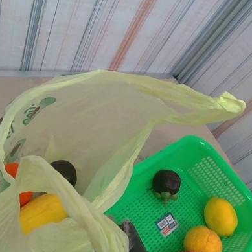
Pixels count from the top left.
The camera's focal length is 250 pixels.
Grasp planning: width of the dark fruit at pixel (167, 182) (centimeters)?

6 centimeters

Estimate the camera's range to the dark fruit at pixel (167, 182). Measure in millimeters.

548 millimeters

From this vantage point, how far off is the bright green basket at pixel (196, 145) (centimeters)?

60 centimeters

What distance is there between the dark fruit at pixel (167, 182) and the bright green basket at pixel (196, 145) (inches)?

5 inches

